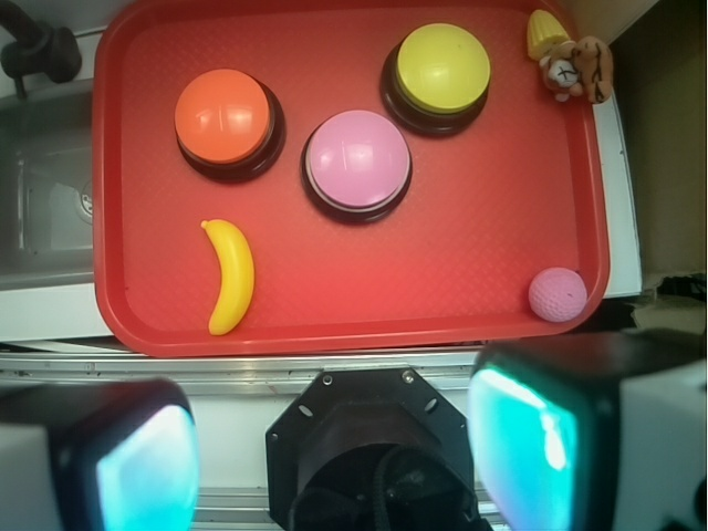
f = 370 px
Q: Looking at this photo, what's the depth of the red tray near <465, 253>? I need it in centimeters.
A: About 29.4 cm from the camera.
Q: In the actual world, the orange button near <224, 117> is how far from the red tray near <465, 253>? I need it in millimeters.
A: They're about 212 mm apart.
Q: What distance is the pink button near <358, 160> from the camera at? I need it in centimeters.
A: Roughly 26.3 cm from the viewpoint.
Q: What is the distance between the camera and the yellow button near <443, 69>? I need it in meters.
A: It's roughly 0.264 m from the lens.
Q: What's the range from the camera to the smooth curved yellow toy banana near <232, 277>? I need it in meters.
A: It's roughly 0.271 m from the lens.
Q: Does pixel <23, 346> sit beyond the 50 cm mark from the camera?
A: No
